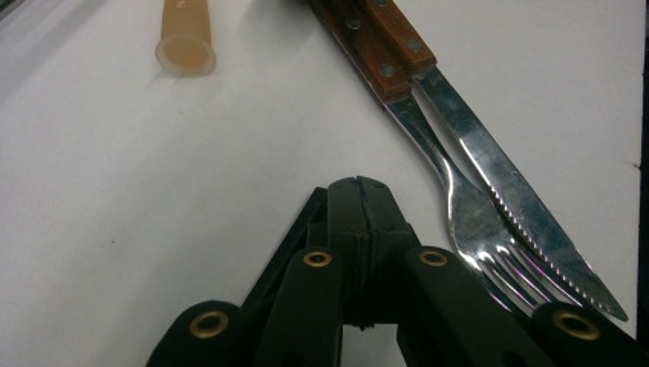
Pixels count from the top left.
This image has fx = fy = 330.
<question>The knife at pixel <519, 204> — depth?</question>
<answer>Around 11.5 cm.</answer>
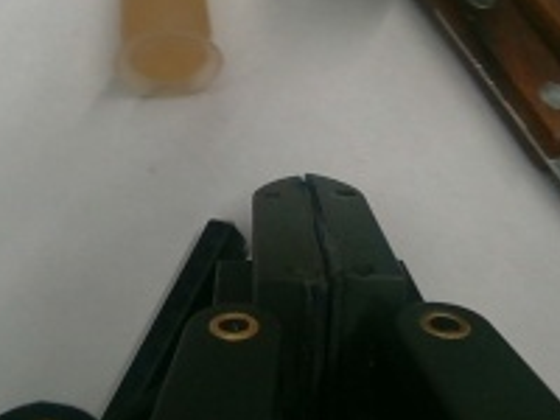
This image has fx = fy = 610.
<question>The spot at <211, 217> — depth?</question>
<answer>Around 11.7 cm.</answer>
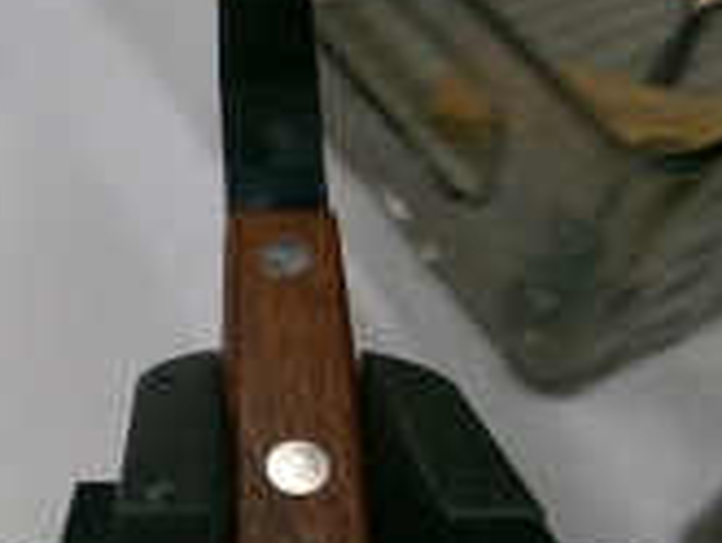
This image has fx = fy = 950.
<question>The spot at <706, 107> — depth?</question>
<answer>Around 27.1 cm.</answer>
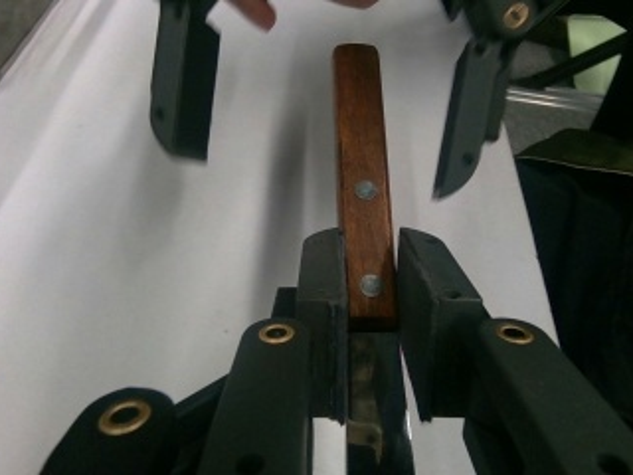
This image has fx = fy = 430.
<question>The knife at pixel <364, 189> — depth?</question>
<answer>Around 10.0 cm.</answer>
